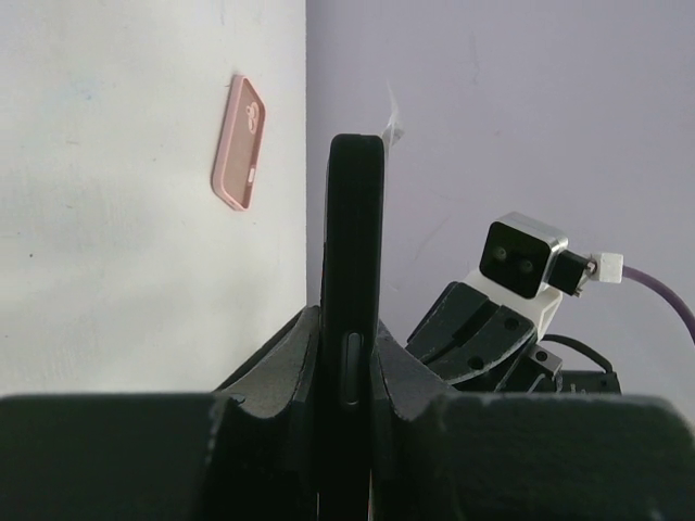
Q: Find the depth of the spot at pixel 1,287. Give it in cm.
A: roughly 24.4 centimetres
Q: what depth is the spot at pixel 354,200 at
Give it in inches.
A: roughly 3.8 inches
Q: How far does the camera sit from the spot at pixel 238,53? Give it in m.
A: roughly 0.498 metres
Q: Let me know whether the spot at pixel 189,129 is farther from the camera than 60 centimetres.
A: no
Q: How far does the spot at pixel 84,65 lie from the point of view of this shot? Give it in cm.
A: roughly 29.0 centimetres
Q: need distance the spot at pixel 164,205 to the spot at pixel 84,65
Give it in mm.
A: roughly 127 millimetres
